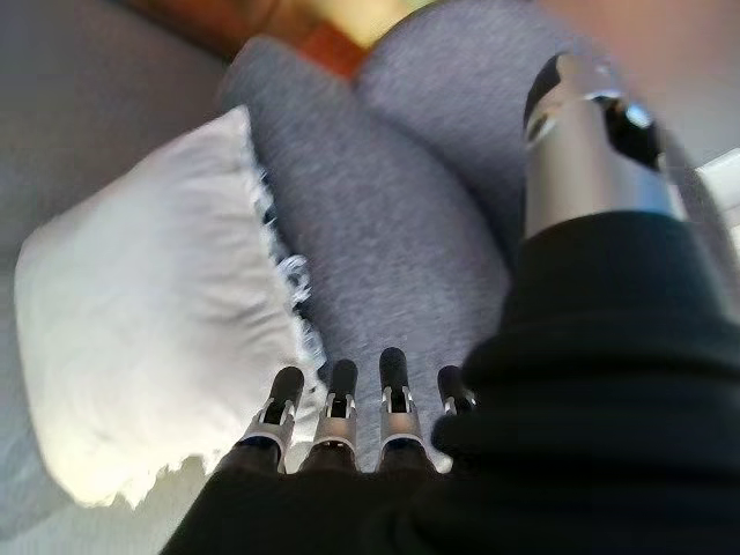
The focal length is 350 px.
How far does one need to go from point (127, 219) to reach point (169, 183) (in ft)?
0.173

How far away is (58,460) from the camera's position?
364mm

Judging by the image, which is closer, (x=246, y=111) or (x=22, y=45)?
(x=246, y=111)

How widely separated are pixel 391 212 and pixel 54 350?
0.396 m

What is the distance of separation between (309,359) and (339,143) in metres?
0.281

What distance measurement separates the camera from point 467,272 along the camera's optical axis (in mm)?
557

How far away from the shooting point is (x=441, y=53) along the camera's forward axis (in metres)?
0.558

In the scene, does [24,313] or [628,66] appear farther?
[628,66]

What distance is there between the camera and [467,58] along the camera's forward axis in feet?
1.893

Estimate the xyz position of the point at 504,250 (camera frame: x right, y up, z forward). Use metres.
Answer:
(0.313, 0.069, 0.766)

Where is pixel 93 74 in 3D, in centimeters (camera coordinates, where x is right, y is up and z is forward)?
(-53.5, 41.4, 70.0)

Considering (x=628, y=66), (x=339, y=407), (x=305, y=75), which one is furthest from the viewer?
(x=628, y=66)

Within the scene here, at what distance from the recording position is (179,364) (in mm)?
304

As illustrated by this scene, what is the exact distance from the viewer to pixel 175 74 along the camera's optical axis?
844mm

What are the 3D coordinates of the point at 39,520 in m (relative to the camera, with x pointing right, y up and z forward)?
(-0.372, -0.277, 0.402)

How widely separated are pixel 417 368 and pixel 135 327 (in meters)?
0.278

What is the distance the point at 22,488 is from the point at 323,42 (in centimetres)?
117.4

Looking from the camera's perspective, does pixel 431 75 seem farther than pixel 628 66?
No

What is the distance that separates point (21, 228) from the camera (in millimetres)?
520

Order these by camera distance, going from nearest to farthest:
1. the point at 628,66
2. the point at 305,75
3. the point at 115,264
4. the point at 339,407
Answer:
the point at 339,407
the point at 115,264
the point at 305,75
the point at 628,66

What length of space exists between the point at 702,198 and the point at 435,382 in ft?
2.062

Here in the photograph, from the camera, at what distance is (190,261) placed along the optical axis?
324 mm

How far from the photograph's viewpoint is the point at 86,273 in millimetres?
340
